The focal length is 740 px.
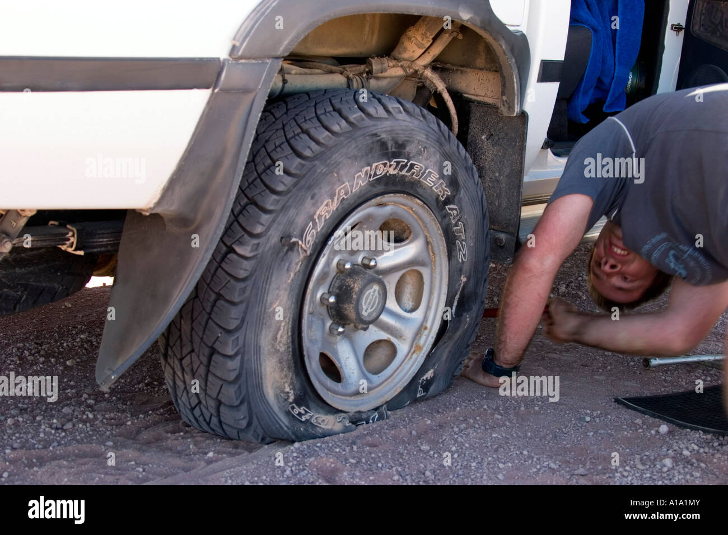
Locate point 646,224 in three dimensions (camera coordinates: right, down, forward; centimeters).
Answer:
(100, -15, 261)

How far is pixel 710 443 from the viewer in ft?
8.15

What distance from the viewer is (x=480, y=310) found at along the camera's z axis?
108 inches

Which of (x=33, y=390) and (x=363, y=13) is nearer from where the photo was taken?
(x=363, y=13)

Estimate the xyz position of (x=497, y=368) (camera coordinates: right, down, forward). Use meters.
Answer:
(0.51, 0.39, 2.85)

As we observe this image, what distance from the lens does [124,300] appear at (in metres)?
1.98

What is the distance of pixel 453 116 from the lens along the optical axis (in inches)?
110

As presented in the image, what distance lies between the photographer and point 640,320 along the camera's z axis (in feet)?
8.79

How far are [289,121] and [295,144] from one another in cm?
10

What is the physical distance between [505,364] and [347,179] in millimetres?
1112

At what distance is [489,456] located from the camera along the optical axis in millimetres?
2301

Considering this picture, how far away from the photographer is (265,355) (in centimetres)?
207

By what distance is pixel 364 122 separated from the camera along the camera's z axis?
218 cm

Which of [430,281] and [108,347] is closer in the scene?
[108,347]

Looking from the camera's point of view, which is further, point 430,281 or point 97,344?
point 97,344

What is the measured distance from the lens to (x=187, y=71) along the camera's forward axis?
5.42 feet

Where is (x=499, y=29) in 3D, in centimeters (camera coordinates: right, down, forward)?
(45, -78, 243)

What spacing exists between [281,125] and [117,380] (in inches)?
50.0

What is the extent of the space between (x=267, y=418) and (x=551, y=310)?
127 cm

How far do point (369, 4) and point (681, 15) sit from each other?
2.86 m
